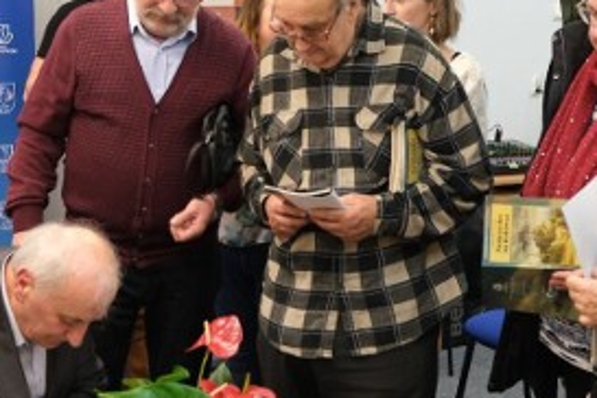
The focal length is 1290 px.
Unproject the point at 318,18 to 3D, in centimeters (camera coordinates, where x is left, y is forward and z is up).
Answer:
(-4, 243, 33)

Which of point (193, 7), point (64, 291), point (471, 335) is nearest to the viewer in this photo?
point (64, 291)

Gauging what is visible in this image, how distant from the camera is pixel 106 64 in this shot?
9.87ft

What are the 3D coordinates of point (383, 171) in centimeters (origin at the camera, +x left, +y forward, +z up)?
(-17, 255, 5)

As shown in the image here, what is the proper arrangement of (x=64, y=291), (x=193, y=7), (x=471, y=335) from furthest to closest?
(x=471, y=335), (x=193, y=7), (x=64, y=291)

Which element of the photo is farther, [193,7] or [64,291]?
[193,7]

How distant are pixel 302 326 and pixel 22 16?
1.86 meters

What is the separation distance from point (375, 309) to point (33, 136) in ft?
3.40

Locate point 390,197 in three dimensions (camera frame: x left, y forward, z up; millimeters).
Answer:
(-177, 2490, 2)

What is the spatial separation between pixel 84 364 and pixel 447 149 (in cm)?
84

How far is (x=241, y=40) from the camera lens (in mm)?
3157

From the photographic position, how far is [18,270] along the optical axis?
2290 millimetres

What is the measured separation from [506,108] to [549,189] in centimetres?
336

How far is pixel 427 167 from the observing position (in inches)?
101

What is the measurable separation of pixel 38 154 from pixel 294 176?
2.65 feet

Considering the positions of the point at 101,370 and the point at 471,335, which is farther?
the point at 471,335

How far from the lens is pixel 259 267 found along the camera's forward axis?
3528mm

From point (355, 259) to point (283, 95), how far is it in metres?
0.36

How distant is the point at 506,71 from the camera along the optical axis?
5.94 metres

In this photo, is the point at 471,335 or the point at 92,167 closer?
the point at 92,167

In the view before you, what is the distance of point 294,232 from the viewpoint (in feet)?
8.42

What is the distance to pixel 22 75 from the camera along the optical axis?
4.05m

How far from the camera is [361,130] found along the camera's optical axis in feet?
8.31
